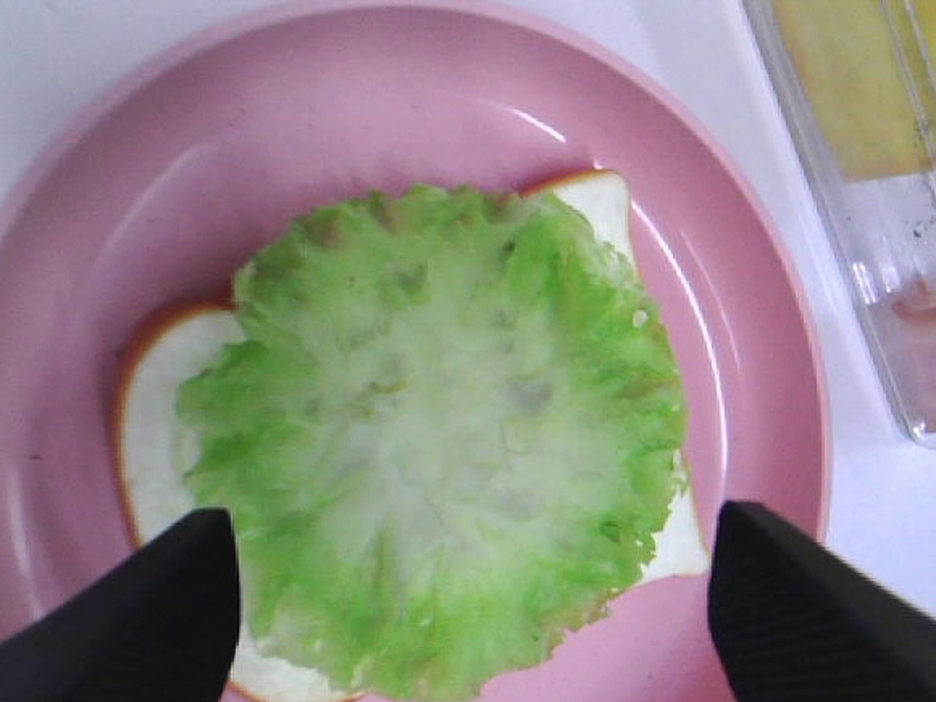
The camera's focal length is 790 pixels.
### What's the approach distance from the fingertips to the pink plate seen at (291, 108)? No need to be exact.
About 3 in

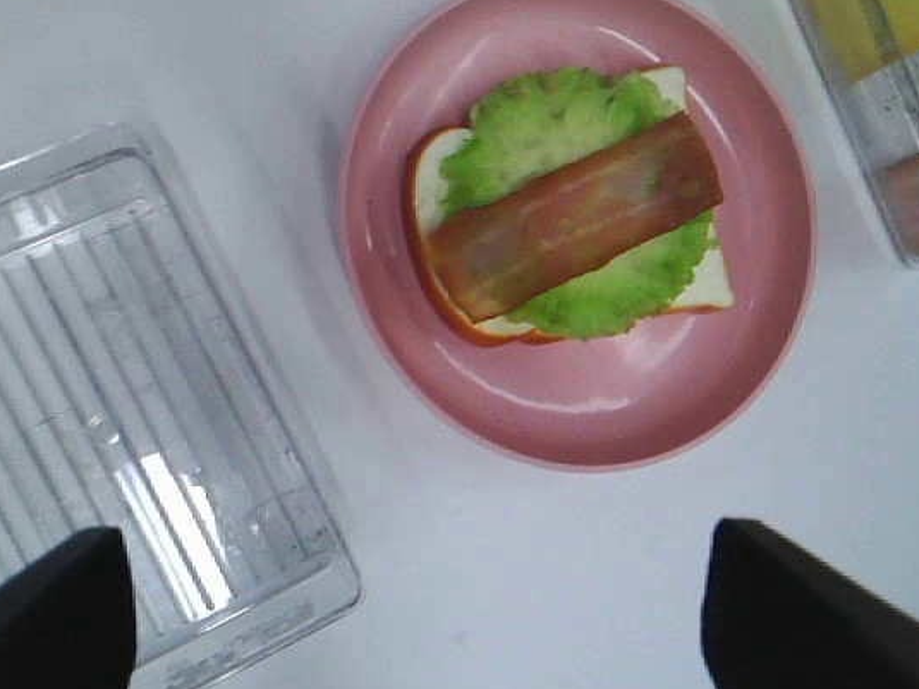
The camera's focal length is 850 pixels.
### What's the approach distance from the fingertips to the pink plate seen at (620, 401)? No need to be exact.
About 10 in

